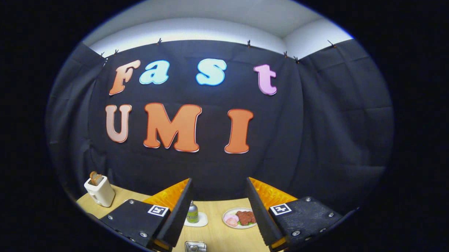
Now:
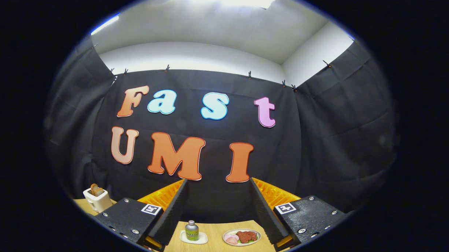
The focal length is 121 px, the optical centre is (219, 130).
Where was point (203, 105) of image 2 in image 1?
[198, 72]
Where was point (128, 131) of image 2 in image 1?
[121, 107]
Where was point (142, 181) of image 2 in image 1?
[140, 158]
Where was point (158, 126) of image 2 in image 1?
[151, 97]
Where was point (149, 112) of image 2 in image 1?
[141, 84]
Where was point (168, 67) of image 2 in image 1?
[160, 40]
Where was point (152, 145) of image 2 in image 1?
[146, 117]
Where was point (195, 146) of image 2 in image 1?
[191, 113]
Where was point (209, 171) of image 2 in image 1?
[206, 141]
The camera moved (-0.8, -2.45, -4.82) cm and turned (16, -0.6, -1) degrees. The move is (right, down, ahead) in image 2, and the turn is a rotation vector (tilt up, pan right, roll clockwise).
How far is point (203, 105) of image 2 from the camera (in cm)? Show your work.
In image 1: (198, 72)
Lens distortion: too large to triangulate
Depth by eye ≈ 84.8 cm
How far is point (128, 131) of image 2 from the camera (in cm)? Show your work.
In image 1: (121, 107)
Lens distortion: too large to triangulate
Depth by eye ≈ 71.0 cm
